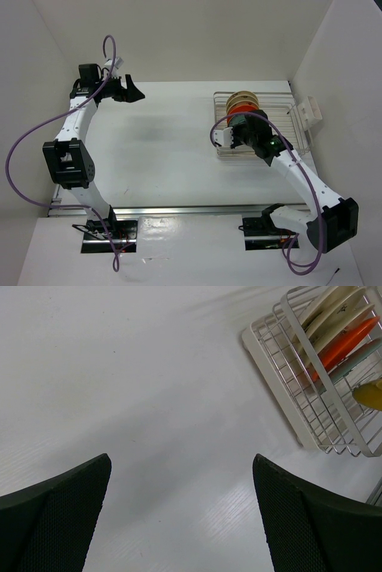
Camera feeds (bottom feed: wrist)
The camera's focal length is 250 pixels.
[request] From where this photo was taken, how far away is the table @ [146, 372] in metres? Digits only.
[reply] 0.402
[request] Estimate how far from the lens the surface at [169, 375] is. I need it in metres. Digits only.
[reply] 0.419
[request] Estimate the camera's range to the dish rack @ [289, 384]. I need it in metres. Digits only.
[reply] 0.505
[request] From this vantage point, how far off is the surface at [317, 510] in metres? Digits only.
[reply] 0.072
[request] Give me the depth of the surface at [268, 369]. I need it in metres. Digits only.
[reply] 0.472
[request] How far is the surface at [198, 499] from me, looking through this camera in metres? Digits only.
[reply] 0.396
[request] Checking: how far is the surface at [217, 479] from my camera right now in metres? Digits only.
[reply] 0.418
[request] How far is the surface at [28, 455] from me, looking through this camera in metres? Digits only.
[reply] 0.309
